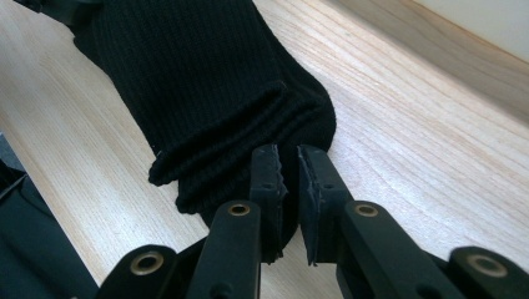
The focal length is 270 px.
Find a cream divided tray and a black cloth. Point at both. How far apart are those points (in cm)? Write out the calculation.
Cream divided tray: pixel (494, 19), depth: about 11.2 cm
Black cloth: pixel (221, 96), depth: about 10.3 cm
Difference in the image plane: about 11.7 cm
Depth difference = 11.2 - 10.3 = 0.9 cm
Straight-line distance = sqrt(difference in the image plane^2 + depth difference^2) = sqrt(11.7^2 + 0.9^2) = 11.7 cm
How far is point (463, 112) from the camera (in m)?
0.123
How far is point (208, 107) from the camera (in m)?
0.103
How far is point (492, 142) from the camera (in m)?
0.118
